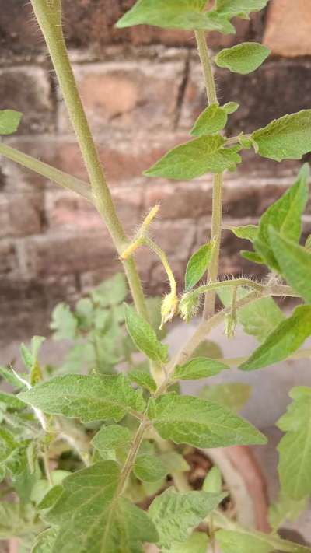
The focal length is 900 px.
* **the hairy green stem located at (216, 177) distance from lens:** 43.7 cm.
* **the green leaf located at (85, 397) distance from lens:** 42.6 cm.
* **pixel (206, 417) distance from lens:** 42.4 cm.
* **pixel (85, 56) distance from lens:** 62.7 cm.
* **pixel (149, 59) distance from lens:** 63.9 cm.
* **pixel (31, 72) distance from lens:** 62.9 cm.
